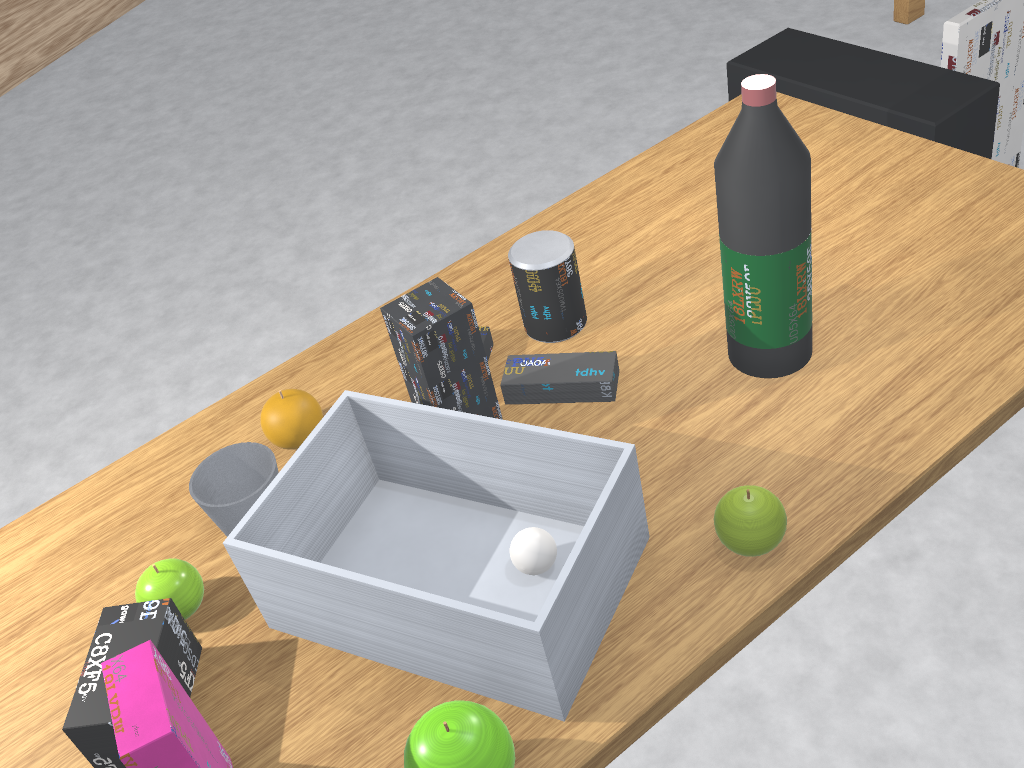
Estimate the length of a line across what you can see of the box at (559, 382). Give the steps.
True span ≈ 5.5 cm
Opposite edges: (558, 353), (560, 402)
Span in the image = √((560 - 558)² + (402 - 353)²) = 49 px
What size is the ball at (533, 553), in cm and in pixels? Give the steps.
True span ≈ 4.1 cm
Opposite edges: (533, 527), (533, 574)
Span in the image = 574 - 527 = 47 px
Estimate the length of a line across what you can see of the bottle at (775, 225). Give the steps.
True span ≈ 8.4 cm
Opposite edges: (719, 226), (810, 225)
Span in the image = √((810 - 719)² + (226 - 225)²) = 91 px
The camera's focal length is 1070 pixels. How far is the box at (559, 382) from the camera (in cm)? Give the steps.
Depth = focal length · true span / span in the image = 1070 · 5.5 / 49 = 120.1 cm
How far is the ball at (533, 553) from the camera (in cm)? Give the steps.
Depth = focal length · true span / span in the image = 1070 · 4.1 / 47 = 93.3 cm
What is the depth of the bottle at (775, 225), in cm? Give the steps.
Depth = focal length · true span / span in the image = 1070 · 8.4 / 91 = 98.8 cm
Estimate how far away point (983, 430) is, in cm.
101.8
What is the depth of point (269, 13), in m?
4.270
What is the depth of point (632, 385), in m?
1.145
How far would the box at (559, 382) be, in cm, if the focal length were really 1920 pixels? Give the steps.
Depth = focal length · true span / span in the image = 1920 · 5.5 / 49 = 215.5 cm
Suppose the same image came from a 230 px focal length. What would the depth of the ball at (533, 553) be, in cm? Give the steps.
Depth = focal length · true span / span in the image = 230 · 4.1 / 47 = 20.1 cm
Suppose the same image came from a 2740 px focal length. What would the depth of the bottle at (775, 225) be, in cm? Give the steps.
Depth = focal length · true span / span in the image = 2740 · 8.4 / 91 = 252.9 cm
